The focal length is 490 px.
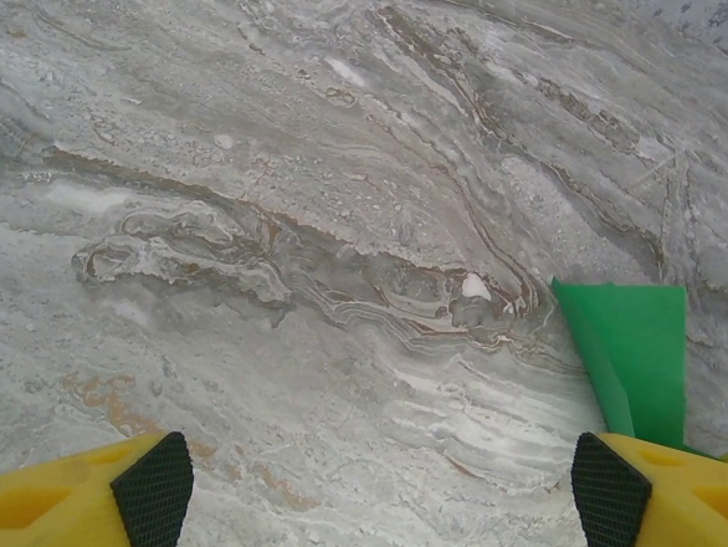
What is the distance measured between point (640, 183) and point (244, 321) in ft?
1.253

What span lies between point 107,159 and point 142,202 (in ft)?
0.098

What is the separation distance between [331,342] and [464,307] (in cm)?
9.3

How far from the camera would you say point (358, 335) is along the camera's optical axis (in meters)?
0.273

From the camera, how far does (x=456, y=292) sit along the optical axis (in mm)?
310

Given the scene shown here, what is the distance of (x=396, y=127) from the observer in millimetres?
350

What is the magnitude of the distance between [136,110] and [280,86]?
9.2cm

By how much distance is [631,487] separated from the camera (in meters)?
0.072

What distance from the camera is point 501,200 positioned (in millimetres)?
360

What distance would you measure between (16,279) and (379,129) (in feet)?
0.759

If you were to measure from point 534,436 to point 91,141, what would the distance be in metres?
0.301

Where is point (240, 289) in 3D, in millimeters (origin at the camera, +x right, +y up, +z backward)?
(-65, -8, -258)

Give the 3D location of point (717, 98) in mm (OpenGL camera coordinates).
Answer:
(427, 211, -575)

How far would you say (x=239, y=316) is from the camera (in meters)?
0.252

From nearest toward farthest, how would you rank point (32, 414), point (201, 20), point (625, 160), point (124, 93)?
point (32, 414)
point (124, 93)
point (201, 20)
point (625, 160)

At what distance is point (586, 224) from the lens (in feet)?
1.269

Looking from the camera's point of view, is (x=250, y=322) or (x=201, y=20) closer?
(x=250, y=322)

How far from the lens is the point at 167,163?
10.69 inches

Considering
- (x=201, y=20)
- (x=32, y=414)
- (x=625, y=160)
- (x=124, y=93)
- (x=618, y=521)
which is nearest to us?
(x=618, y=521)

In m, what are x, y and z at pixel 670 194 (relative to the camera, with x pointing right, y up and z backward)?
(0.289, 0.074, -0.451)

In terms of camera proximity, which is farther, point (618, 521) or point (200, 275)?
point (200, 275)

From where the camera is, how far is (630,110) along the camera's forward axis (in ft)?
1.591
